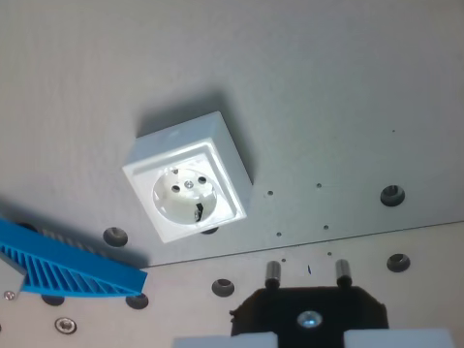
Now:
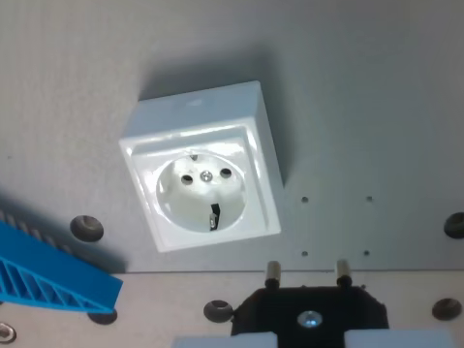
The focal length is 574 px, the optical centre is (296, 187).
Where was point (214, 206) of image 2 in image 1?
[198, 205]
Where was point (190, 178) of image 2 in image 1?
[178, 187]
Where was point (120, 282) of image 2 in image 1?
[145, 273]
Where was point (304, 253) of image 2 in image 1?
[278, 234]
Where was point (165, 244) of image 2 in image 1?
[166, 237]
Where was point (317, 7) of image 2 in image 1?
[249, 53]
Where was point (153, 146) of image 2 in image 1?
[146, 168]
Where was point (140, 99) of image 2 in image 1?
[138, 136]
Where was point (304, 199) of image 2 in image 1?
[270, 192]
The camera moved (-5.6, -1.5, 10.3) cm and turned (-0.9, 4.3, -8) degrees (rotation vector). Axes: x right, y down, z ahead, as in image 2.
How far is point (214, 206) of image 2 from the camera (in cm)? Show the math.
In image 1: (198, 205)
Lens distortion: small
With the camera's turn undone = (198, 205) rotated by (0.9, -4.3, 8) degrees = (152, 179)
Parallax in x = 152 - 214 = -62 px
Pixels from centre = 152 - 296 = -144 px
Depth = (focal length * move right - pixels from centre * move ahead) / parallax = (574 * (-5.6) - (-144) * 10.3) / (-62) = (-3214.4 - (-1483.2)) / (-62) = -1731.2 / (-62) = 27.9 cm
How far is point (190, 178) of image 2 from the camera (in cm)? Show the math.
In image 1: (178, 187)
Lens distortion: small
With the camera's turn undone = (178, 187) rotated by (0.9, -4.3, 8) degrees = (134, 158)
Parallax in x = 134 - 190 = -56 px
Pixels from centre = 134 - 296 = -162 px
Depth = (focal length * move right - pixels from centre * move ahead) / parallax = (574 * (-5.6) - (-162) * 10.3) / (-56) = (-3214.4 - (-1668.6)) / (-56) = -1545.8 / (-56) = 27.6 cm
